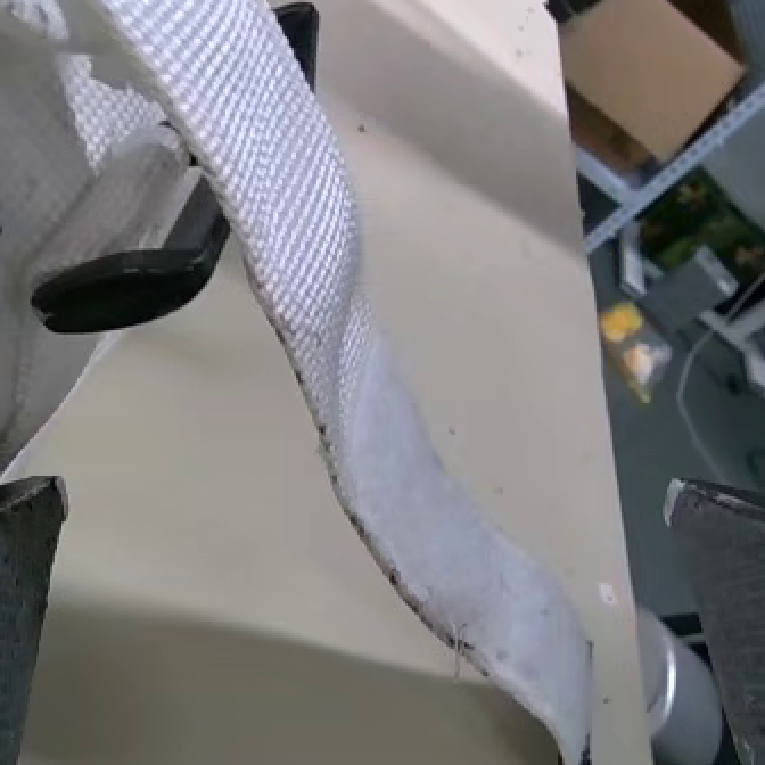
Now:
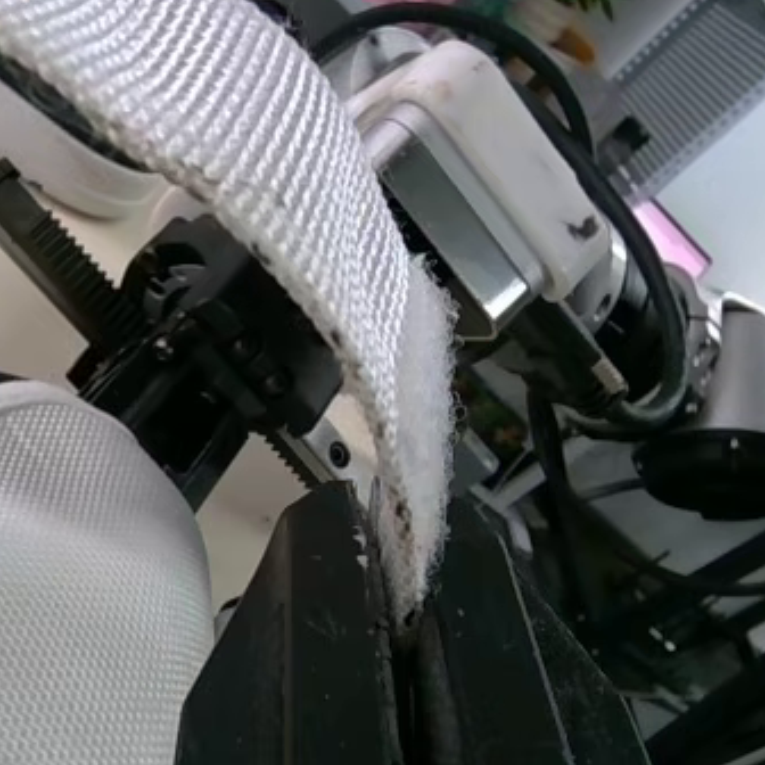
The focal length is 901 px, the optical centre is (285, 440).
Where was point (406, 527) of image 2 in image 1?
moved
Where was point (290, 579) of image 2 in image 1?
on the gripper
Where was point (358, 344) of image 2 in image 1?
moved
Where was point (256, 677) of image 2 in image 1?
on the gripper
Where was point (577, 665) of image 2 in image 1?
on the gripper
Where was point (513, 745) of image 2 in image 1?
on the gripper
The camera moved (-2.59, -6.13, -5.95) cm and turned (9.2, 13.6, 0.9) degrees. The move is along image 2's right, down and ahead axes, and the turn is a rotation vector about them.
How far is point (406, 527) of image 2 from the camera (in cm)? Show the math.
Match in image 1: it moved, so can't triangulate
Estimated depth: about 7.1 cm
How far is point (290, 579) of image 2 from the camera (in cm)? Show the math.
Match in image 1: it moves with the camera, so can't triangulate
Estimated depth: about 7.1 cm
